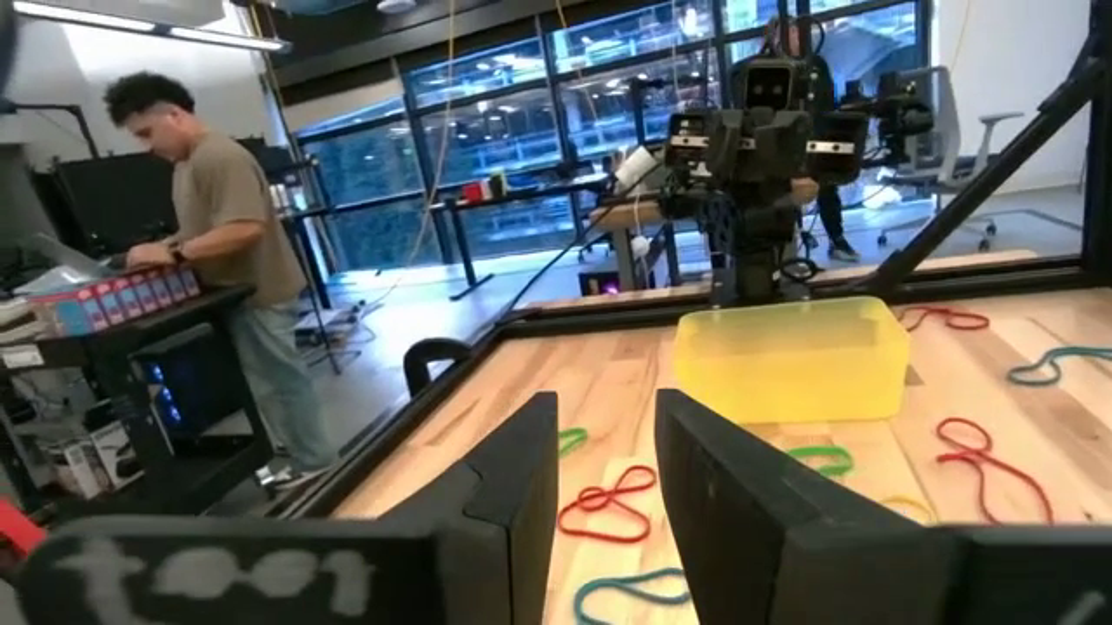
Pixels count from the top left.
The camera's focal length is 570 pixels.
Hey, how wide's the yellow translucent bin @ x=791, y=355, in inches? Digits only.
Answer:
7.2
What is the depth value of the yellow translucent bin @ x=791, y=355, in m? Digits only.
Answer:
0.455
